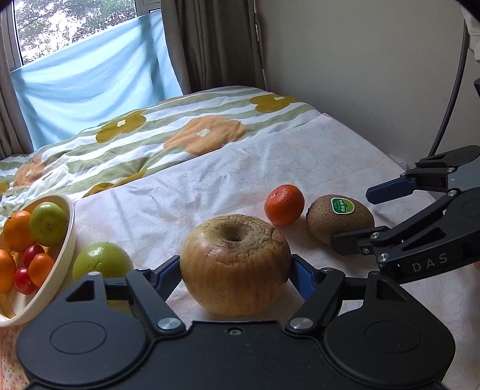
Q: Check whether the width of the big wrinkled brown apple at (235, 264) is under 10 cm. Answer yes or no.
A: yes
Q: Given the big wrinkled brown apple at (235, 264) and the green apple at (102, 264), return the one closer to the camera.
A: the big wrinkled brown apple
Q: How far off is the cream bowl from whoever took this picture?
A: 17.4 cm
